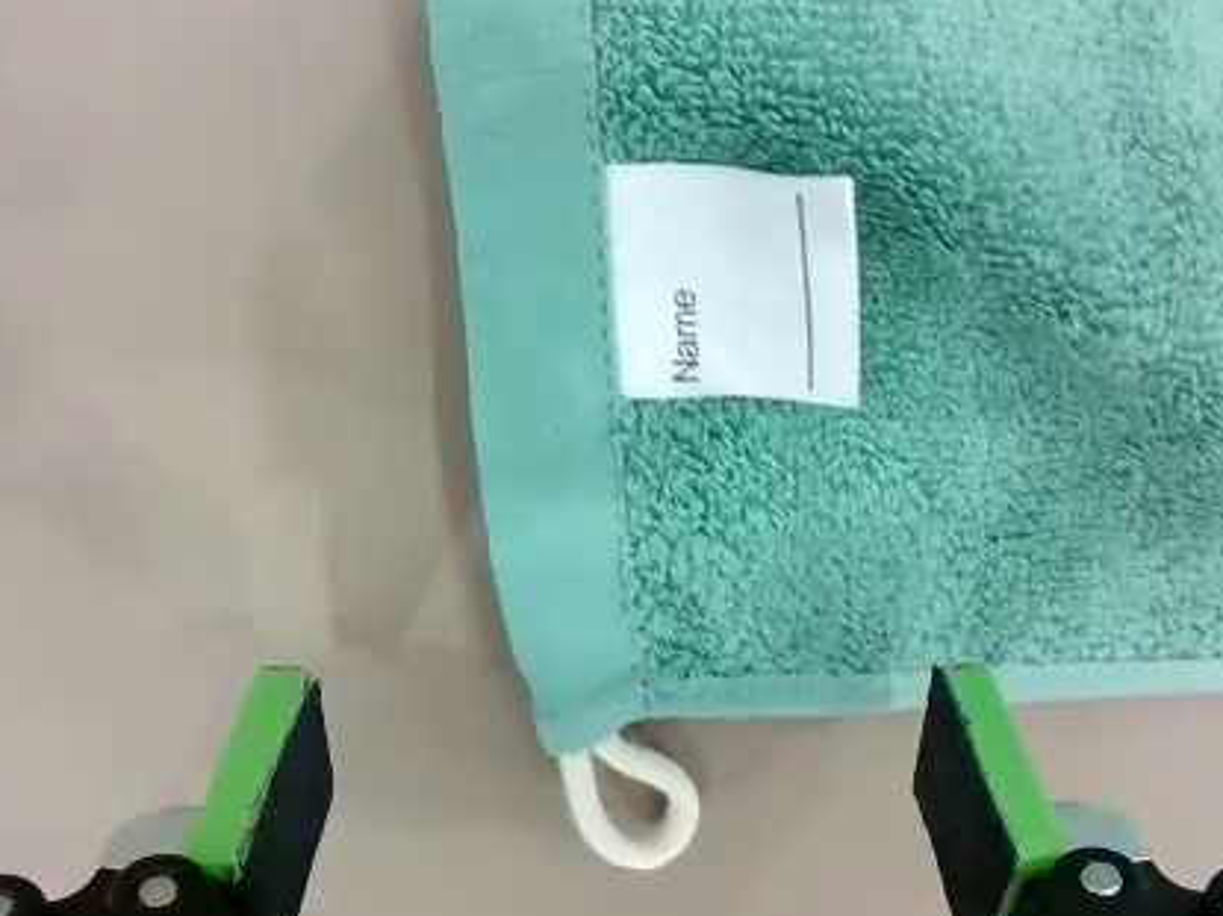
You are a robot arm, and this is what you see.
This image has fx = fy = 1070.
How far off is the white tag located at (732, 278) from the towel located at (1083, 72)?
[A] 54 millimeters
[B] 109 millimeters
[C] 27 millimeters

A

